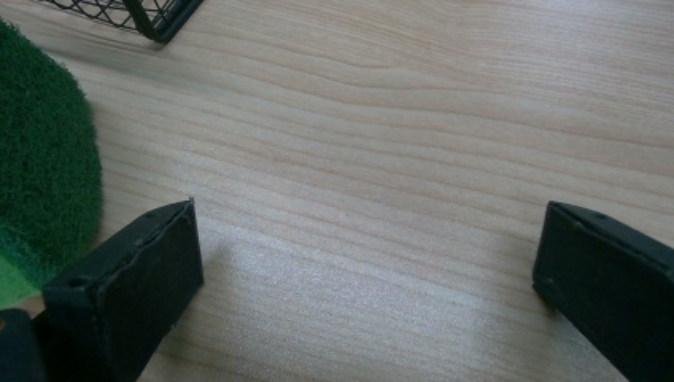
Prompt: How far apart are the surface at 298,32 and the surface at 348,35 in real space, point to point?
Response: About 21 mm

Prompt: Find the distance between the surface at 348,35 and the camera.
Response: About 139 mm

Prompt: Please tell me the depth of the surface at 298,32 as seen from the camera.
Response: About 140 mm

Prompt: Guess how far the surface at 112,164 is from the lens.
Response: About 113 mm

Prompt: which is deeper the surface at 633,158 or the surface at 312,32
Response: The surface at 312,32

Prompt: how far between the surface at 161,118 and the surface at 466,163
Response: About 105 mm

